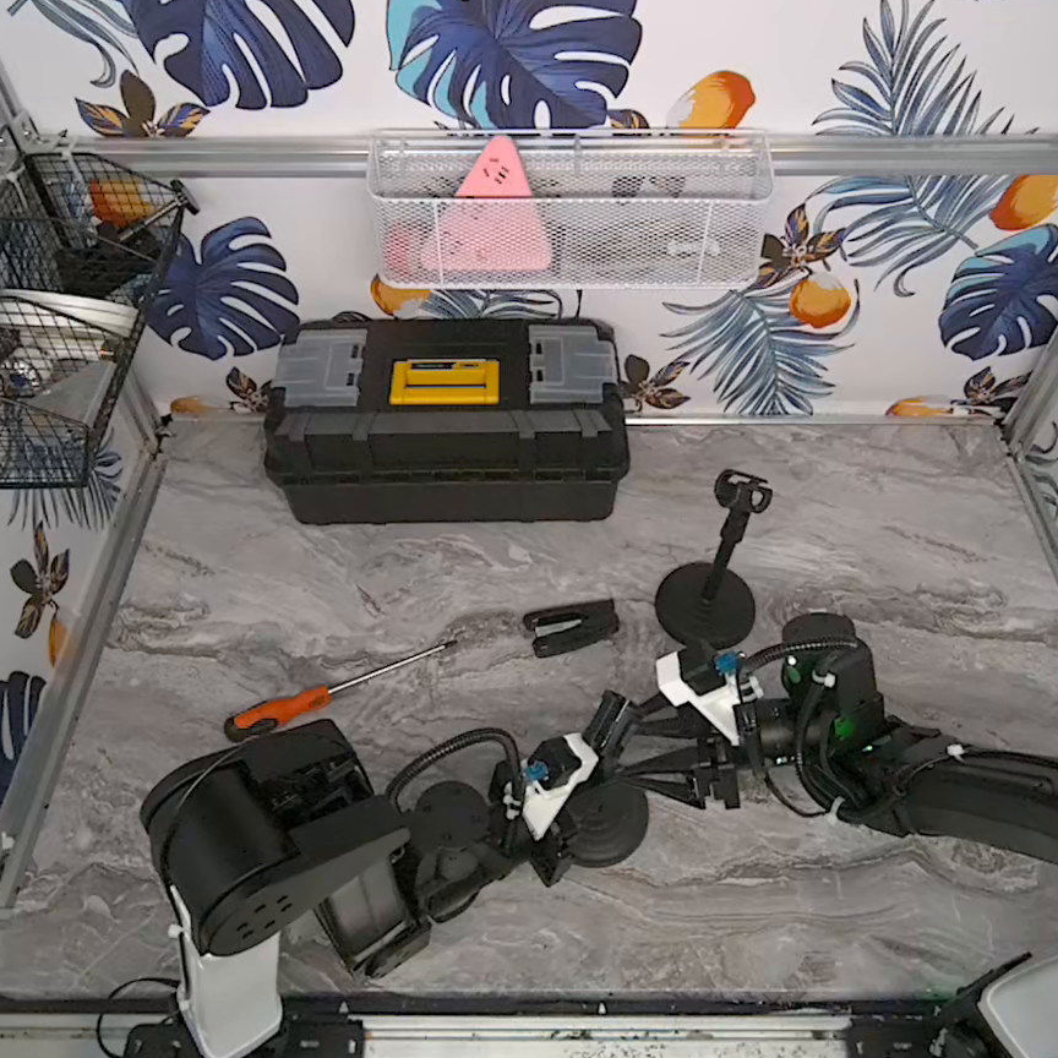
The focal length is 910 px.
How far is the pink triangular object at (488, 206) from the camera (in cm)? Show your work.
Real size ≈ 12.2 cm
Edge pixels: (488, 142), (488, 270)
Size in pixels = 270 − 142 = 128 px
Depth = focal length × real size ÷ size in pixels = 910 × 12.2 ÷ 128 = 86.7 cm
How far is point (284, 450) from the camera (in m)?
1.011
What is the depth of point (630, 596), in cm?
106.0
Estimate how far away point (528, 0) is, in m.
0.843
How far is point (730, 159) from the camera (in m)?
0.940
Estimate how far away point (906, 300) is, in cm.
112.3
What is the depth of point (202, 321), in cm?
115.4
